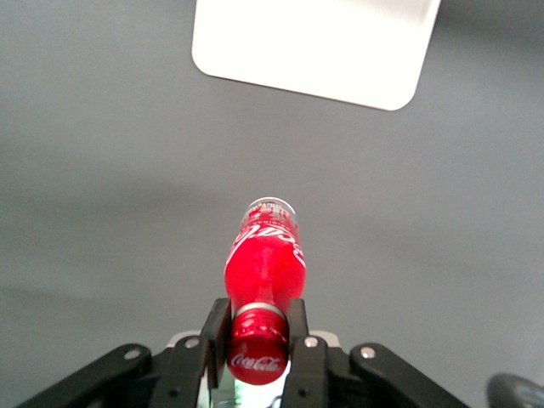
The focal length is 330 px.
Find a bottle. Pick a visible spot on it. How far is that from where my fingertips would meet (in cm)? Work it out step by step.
Where the fingertips would meet: pixel (255, 317), depth ≈ 15.5 cm
Bottle: pixel (262, 264), depth ≈ 17.3 cm
Ahead = object depth − fingertip depth = 17.3 − 15.5 = 1.8 cm
Right of the fingertips ≈ 0.3 cm
Down from the fingertips ≈ -2.1 cm
Total distance = √(ahead² + right² + down²) = √(1.8² + 0.3² + (-2.1)²) = 2.8 cm
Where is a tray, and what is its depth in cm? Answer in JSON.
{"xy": [314, 47], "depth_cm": 53.1}
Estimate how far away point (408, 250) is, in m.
0.66
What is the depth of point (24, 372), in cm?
72.1
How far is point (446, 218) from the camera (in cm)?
64.3
